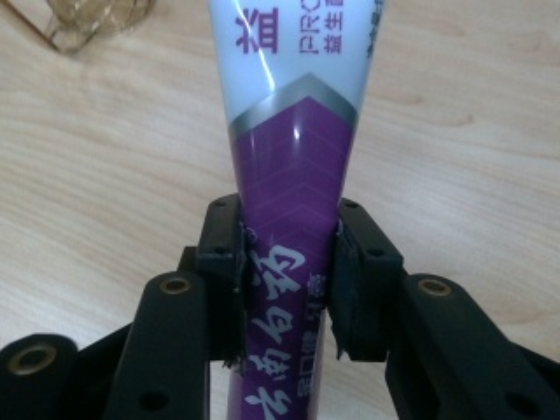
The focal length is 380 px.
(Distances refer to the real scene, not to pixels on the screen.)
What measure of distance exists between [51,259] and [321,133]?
0.638ft

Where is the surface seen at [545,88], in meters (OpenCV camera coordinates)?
(0.166, -0.077, 0.255)

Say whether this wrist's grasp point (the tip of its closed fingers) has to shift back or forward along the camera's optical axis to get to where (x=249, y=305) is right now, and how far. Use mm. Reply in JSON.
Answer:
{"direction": "back", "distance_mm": 21}

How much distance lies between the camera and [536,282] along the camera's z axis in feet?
0.739

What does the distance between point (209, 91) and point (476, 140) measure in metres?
0.168

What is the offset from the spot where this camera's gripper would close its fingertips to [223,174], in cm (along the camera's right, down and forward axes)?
(-3.3, -2.8, 11.3)

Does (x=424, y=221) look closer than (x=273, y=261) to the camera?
No

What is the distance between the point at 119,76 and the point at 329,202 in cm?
21.0

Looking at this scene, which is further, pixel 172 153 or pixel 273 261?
pixel 172 153

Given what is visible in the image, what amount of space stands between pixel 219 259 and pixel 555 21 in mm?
305

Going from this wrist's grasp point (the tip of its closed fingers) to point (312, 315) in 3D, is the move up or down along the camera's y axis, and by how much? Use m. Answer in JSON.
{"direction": "down", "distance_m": 0.019}

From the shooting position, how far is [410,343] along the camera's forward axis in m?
0.071

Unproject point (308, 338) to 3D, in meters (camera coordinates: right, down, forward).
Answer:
(0.007, 0.031, 0.093)

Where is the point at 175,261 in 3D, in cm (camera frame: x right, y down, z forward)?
(-5.9, 2.9, 21.1)

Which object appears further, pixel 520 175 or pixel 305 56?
pixel 520 175

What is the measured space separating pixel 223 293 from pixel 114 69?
0.716ft

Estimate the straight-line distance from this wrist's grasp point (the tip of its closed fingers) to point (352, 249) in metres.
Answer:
0.035

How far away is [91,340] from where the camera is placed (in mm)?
197

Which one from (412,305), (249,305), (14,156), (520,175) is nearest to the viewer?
(412,305)

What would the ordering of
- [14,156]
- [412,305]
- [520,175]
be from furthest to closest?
1. [520,175]
2. [14,156]
3. [412,305]

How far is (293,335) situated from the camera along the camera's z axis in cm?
9.1

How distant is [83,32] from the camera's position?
0.769 feet

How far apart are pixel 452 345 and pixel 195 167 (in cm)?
19.0

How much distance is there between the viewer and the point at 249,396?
0.097 metres

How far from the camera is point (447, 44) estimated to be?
0.259m

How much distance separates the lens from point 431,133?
0.243 meters

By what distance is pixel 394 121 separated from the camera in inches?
9.57
